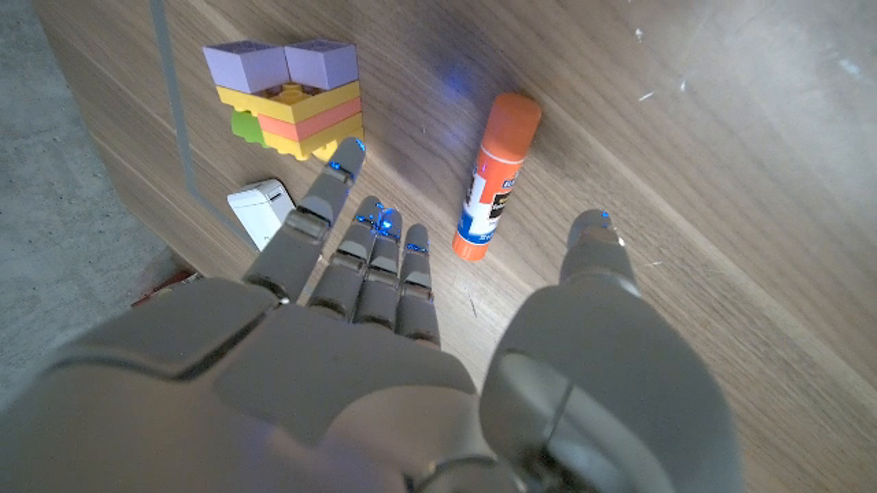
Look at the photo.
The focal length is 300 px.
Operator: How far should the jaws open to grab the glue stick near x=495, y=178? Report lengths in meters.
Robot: 0.025
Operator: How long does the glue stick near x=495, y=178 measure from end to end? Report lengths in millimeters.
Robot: 104
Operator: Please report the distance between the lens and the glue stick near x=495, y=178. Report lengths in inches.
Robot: 7.1
